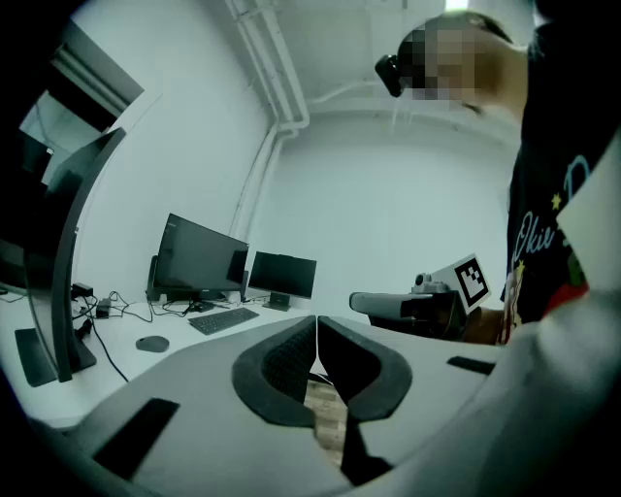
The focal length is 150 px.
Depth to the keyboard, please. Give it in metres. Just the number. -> 0.62
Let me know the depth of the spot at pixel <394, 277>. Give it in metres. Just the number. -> 1.19
